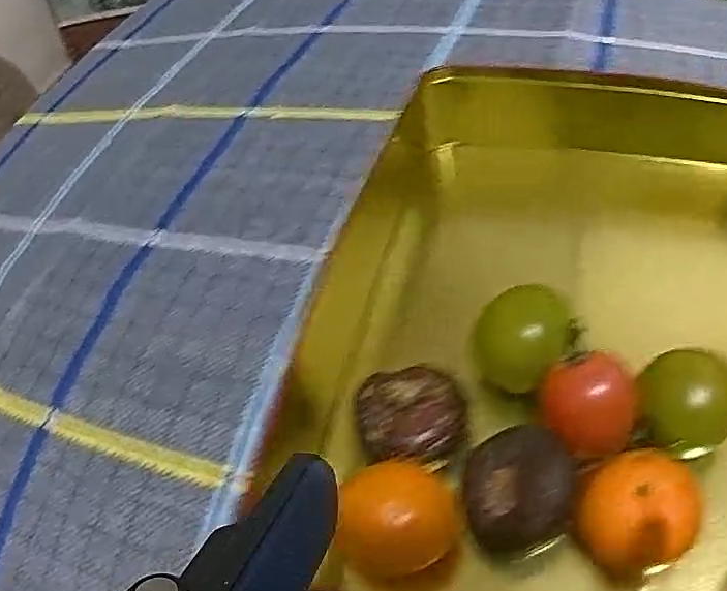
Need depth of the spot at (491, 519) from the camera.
17.5 centimetres

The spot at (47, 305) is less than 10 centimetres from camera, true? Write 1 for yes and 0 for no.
0

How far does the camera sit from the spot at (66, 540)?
22.4 centimetres

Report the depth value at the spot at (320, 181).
32.8 centimetres

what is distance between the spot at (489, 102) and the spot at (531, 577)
21.3 centimetres

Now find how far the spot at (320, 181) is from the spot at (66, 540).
21.1 centimetres

